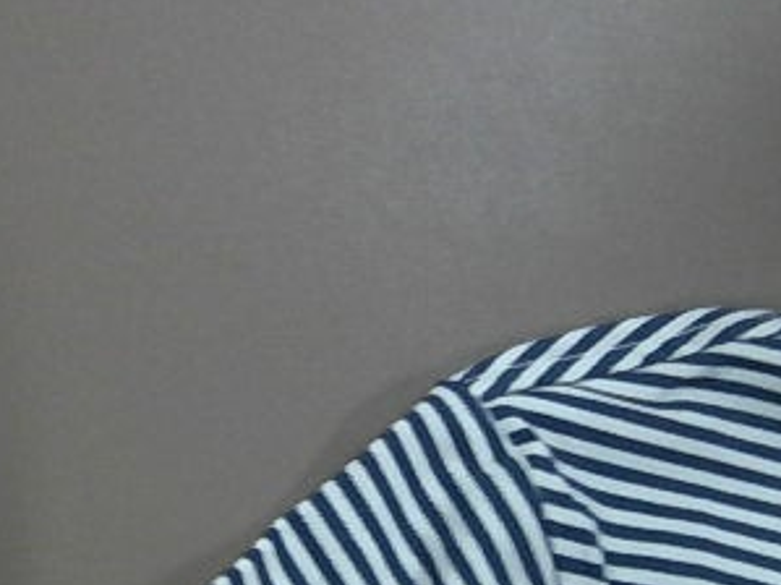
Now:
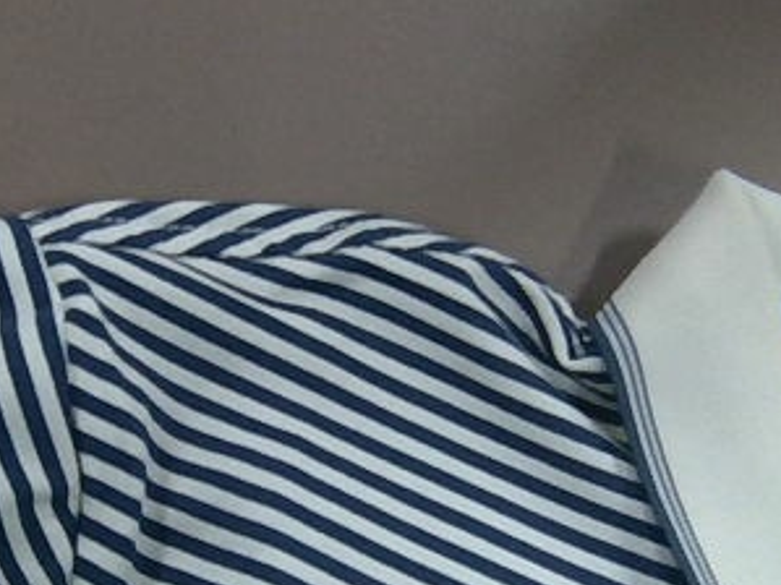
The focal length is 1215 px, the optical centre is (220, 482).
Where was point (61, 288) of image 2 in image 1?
[513, 438]
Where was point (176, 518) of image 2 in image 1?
out of view
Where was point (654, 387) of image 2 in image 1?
out of view
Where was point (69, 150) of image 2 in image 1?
[466, 307]
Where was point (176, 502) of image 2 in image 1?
out of view
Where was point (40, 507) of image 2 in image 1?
out of view
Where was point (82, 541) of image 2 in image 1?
out of view
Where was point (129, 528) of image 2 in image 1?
out of view
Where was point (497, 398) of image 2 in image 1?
out of view
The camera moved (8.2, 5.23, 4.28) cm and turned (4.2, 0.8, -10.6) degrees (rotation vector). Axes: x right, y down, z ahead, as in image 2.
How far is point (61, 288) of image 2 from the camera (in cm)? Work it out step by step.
Same point in image 1: (513, 438)
Lens distortion: small
Without the rotation = (513, 438) rotated by (-4.2, -0.8, 10.6) degrees = (491, 580)
Shift in x = 491 - 61 = 430 px
Pixels from centre = 491 - 220 = 271 px
Depth = (focal length × move right - pixels from centre × move ahead) / shift = (1215 × 8.2 - 271 × 4.28) / 430 = (9963 - 1159.88) / 430 = 8803.12 / 430 = 20.5 cm
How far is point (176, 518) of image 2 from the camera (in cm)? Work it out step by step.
Same point in image 1: out of view, so can't triangulate
Estimated depth ≈ 20.9 cm
